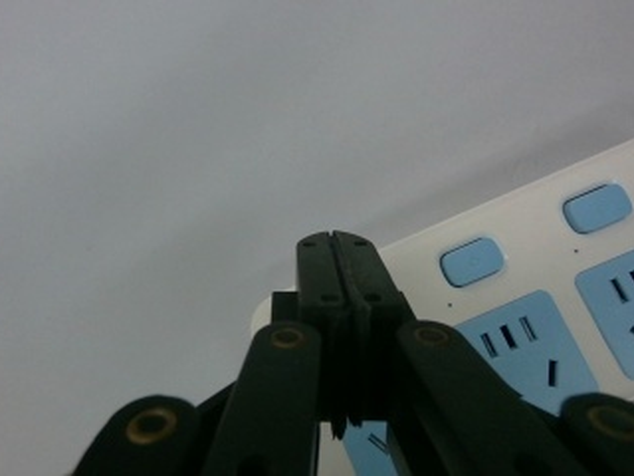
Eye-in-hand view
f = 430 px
Prompt: Which one is more in the foreground, the blue switch at pixel (472, 262) or the spot at (405, 123)?
Response: The blue switch at pixel (472, 262)

Prompt: How much more depth does the spot at (492, 342) have than the spot at (458, 381)?
Response: 2.9 inches

Prompt: Give me the range from the camera to the spot at (561, 320).
Response: 5.2 inches

Prompt: How far is the spot at (100, 219) from me, looking through this camera?
Response: 7.1 inches

Prompt: Tell me how far into the scene the spot at (302, 116) sits, measured from the camera.
Response: 7.2 inches

Prompt: Need depth of the spot at (339, 415) from the camera.
Response: 3.2 inches

Prompt: What is the distance between the blue switch at pixel (472, 262) and the spot at (339, 415), measured point to point?
Response: 3.0 inches

